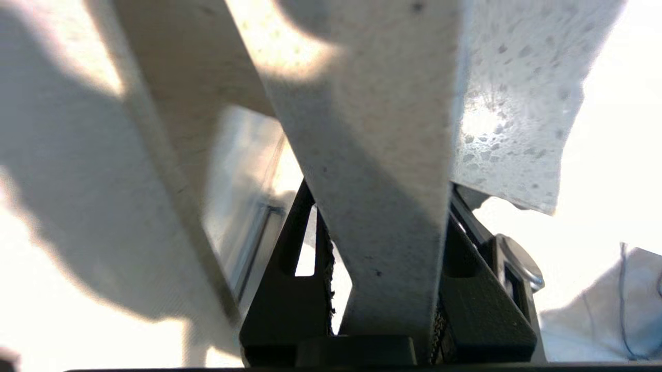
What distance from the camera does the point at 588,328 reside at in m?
1.32

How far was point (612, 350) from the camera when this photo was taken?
52.58 inches

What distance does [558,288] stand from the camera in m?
1.27

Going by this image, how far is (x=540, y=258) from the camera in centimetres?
121.3

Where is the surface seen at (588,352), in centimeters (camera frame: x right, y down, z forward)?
(106.1, 67.3, 136.4)

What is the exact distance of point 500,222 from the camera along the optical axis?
116.3cm

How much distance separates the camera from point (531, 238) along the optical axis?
1193 mm

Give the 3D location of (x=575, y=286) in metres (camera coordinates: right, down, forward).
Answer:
(0.921, 0.368, 1.249)

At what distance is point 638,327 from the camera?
4.152ft

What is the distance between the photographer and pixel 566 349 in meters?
1.38

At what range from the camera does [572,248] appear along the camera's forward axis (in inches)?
46.60
